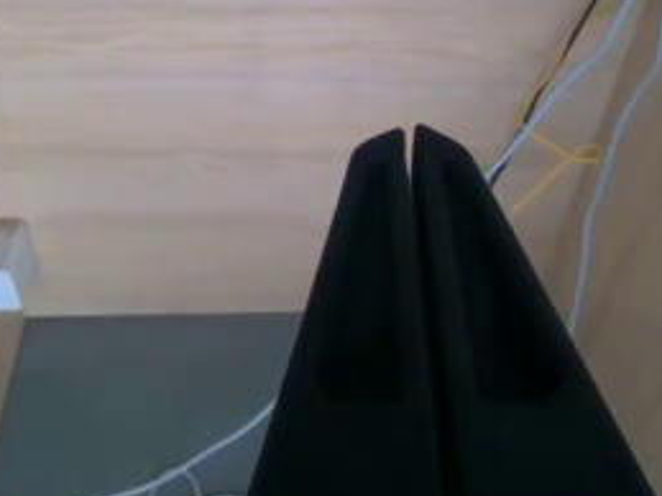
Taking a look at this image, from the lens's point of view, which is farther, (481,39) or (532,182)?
(532,182)

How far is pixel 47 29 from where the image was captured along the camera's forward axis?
0.84m

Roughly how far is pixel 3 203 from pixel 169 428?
34.0 centimetres

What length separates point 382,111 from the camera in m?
0.95

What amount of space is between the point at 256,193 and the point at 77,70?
25.6 cm

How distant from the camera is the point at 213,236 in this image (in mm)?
1086

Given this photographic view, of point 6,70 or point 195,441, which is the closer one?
point 6,70

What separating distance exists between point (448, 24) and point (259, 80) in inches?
8.09

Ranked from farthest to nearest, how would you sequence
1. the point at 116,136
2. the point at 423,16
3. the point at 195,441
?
the point at 195,441
the point at 116,136
the point at 423,16

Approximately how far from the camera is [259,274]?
1147 millimetres

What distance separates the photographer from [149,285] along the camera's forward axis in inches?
44.99

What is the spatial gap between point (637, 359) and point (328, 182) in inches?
15.72

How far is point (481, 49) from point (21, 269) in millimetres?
585

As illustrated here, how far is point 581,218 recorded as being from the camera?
1005 mm

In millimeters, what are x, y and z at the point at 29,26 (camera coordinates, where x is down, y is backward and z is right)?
(-215, -837, -296)

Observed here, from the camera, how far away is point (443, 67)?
90.1cm

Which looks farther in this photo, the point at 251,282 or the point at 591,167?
the point at 251,282

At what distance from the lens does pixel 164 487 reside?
3.446ft

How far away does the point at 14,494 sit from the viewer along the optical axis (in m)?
1.03

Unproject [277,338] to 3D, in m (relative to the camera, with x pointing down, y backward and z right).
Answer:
(0.124, -1.182, -0.074)

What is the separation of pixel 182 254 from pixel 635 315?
54.9 centimetres

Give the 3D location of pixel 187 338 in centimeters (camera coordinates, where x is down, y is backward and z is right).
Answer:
(12.3, -116.9, -19.3)

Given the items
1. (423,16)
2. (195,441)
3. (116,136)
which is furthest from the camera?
(195,441)
